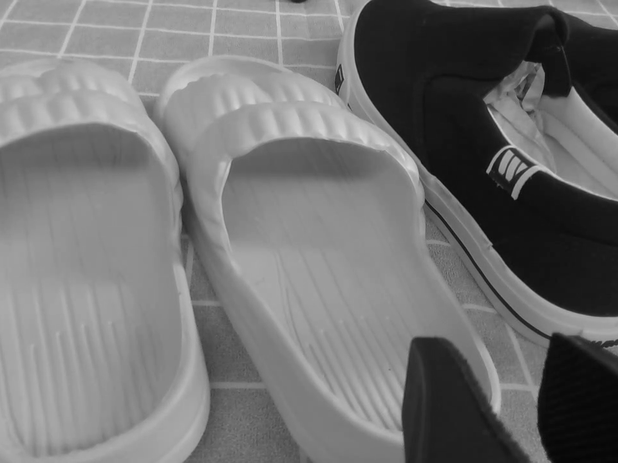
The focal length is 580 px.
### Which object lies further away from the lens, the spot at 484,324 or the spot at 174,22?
the spot at 174,22

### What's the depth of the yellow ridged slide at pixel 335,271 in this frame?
27.5 cm

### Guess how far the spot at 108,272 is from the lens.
25.2 cm

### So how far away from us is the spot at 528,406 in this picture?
27.6 cm

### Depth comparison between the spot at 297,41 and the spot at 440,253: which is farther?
the spot at 297,41

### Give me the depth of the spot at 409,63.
33.8 cm

